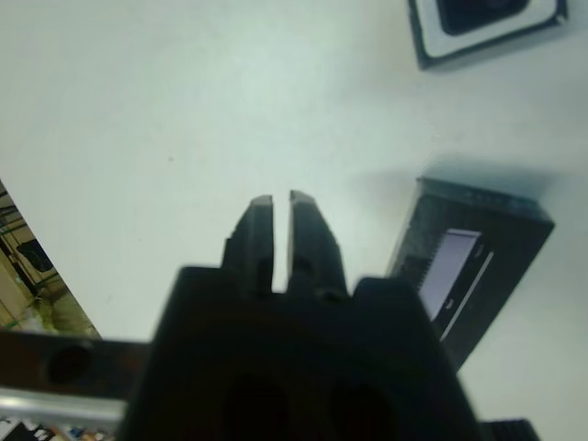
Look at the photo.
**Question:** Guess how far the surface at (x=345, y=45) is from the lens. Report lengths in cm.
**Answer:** Estimated at 13.8 centimeters.

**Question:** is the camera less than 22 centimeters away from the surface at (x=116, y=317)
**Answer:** no

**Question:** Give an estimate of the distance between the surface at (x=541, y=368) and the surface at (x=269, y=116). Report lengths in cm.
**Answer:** Approximately 22.9 centimeters.

